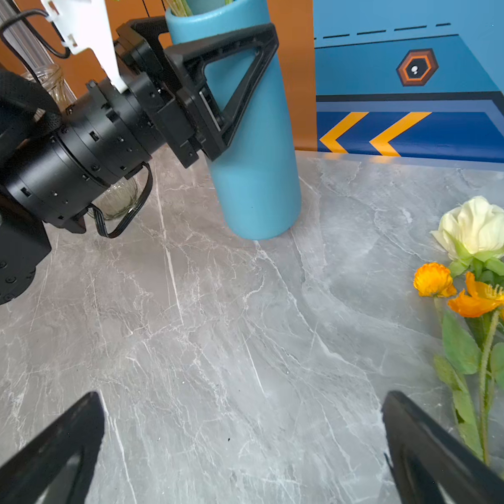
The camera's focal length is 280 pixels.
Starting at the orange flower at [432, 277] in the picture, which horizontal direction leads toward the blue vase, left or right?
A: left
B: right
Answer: A: left
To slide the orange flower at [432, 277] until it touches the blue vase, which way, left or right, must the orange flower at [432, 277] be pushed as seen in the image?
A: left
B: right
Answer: A: left
